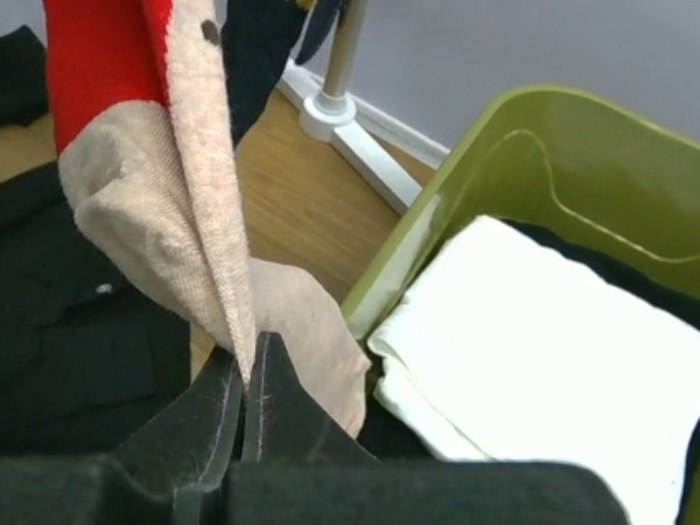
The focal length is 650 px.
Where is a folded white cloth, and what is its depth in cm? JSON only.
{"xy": [539, 359], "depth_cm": 47.0}
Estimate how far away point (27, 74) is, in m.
0.65
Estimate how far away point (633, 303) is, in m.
0.50
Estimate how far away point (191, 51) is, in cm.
13.2
